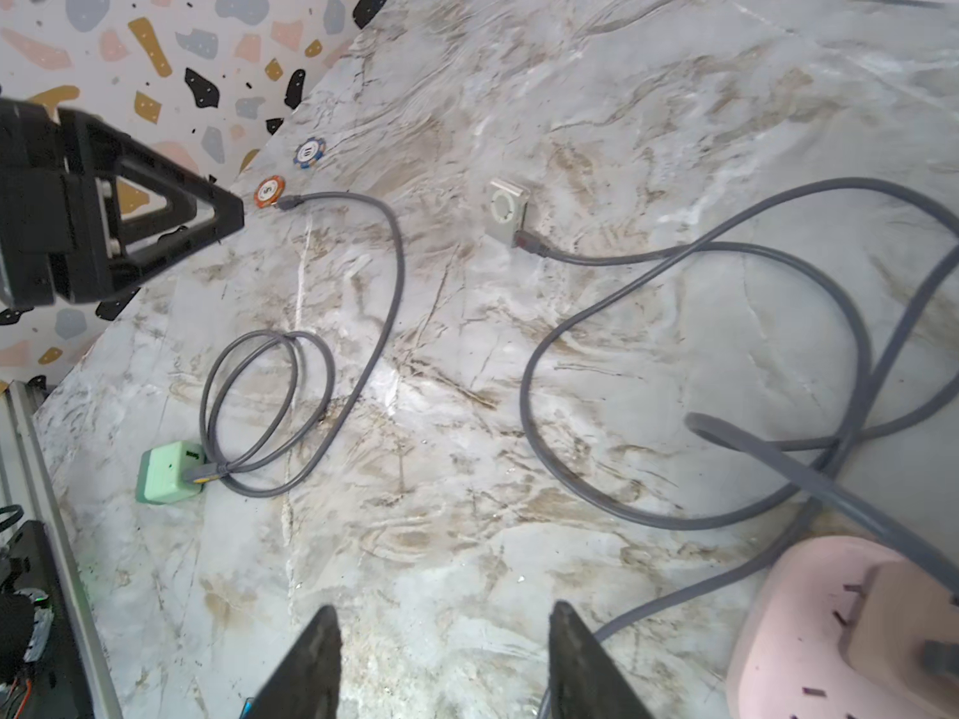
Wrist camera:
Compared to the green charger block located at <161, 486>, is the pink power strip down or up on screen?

down

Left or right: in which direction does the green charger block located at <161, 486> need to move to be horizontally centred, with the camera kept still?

right

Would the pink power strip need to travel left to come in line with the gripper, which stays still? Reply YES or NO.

YES

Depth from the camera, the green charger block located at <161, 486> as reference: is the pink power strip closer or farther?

closer

